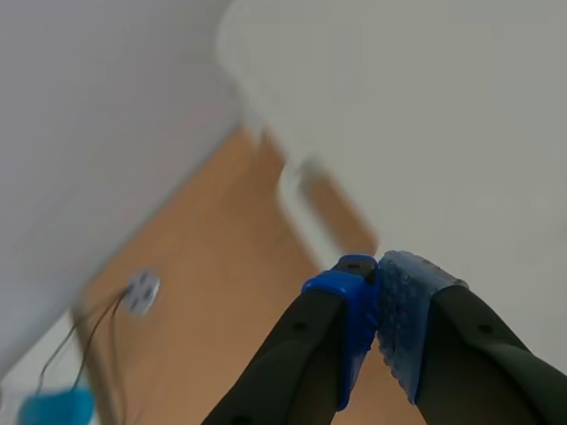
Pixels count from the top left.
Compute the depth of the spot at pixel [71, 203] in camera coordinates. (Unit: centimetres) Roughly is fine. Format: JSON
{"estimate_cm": 75}
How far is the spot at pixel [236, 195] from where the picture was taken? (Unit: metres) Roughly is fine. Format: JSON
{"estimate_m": 0.74}
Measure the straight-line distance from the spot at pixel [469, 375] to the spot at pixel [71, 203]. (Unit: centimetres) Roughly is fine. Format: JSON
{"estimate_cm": 75}
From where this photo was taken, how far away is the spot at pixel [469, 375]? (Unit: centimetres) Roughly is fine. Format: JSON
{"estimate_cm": 8}
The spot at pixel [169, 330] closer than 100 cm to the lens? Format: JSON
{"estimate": true}
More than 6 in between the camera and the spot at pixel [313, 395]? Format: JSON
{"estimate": false}
